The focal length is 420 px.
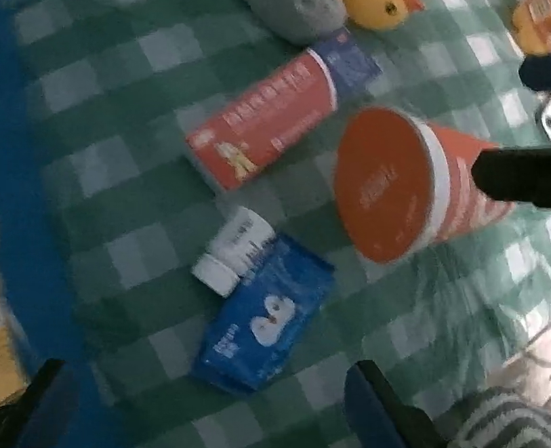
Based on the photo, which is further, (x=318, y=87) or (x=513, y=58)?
(x=513, y=58)

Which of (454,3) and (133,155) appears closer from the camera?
(133,155)

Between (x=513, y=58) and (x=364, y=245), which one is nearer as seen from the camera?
(x=364, y=245)

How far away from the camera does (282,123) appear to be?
225 mm

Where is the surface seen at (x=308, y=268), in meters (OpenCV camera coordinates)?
(0.019, 0.025, 0.234)

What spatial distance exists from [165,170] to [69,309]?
3.80 inches

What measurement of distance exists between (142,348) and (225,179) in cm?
10.8

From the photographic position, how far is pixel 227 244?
216mm

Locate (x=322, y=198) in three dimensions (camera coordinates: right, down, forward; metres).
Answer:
(0.029, -0.016, 0.258)

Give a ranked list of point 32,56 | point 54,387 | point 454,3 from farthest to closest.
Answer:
point 454,3 → point 32,56 → point 54,387

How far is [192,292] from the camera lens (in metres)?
0.234

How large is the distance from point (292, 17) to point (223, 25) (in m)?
0.047

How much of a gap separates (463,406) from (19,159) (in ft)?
1.081

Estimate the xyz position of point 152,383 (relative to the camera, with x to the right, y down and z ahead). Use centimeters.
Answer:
(-7.0, 9.3, 22.4)

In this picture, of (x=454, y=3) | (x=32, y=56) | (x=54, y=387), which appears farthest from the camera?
(x=454, y=3)

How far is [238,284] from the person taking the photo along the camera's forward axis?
221 millimetres

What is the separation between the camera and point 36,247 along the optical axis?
170mm

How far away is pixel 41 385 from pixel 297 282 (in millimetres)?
162

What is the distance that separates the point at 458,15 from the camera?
12.14 inches

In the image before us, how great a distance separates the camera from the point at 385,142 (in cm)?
20.5

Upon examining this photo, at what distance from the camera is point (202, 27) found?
0.249 meters

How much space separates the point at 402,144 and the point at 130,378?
0.197 m

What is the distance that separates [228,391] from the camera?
0.746 ft
